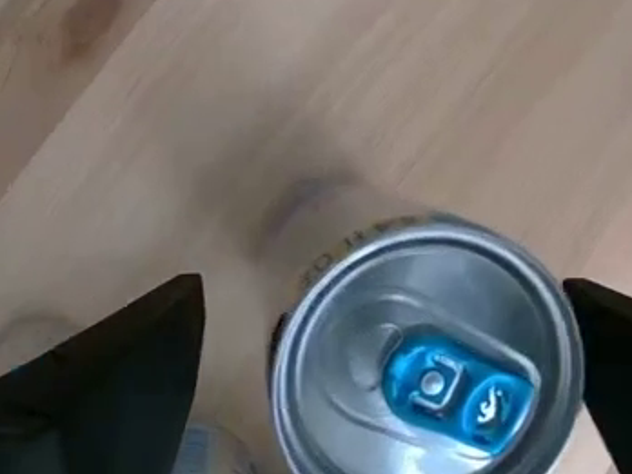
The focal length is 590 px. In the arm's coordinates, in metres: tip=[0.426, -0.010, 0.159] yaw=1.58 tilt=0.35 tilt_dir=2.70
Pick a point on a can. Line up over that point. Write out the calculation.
Can: at (429, 367)
Going straight down, the gripper lands at: (398, 298)
Gap right in the picture ≈ 0.003 m
Gap up in the picture ≈ -0.010 m
Picture right, in the arm's axes = (cos(yaw), sin(yaw)) = (cos(1.58), sin(1.58)) = (-0.009, 1.000)
Picture up, in the arm's axes = (-sin(yaw), cos(yaw)) = (-1.000, -0.009)
Move = gap right × picture right + gap up × picture up = 0.003 × (-0.009, 1.000) + (-0.010) × (-1.000, -0.009) = (0.010, 0.003) m
Goal = tip + move = (0.426, -0.010) + (0.010, 0.003) = (0.436, -0.007) m
Length of the move = √(0.010² + 0.003²) = 0.010 m
Already lined up (within 0.02 m)? 0.010 < 0.02, so yes
